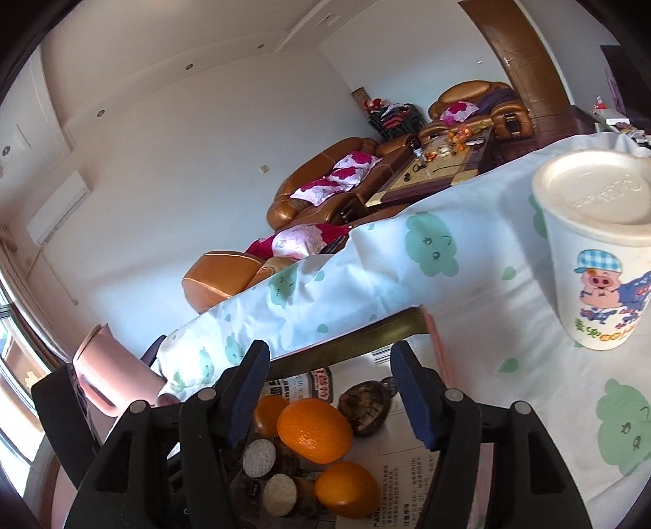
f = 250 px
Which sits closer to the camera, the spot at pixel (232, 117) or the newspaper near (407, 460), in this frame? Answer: newspaper near (407, 460)
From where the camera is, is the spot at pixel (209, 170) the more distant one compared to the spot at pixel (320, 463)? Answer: Yes.
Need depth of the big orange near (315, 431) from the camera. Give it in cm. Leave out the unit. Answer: 12.2
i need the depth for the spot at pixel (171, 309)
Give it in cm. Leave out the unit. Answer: 209.1
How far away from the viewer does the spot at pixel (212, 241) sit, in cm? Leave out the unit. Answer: 234.8
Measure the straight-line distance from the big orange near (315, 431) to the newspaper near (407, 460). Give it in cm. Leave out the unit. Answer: 6.1
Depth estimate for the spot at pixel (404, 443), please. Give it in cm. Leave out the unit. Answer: 13.0
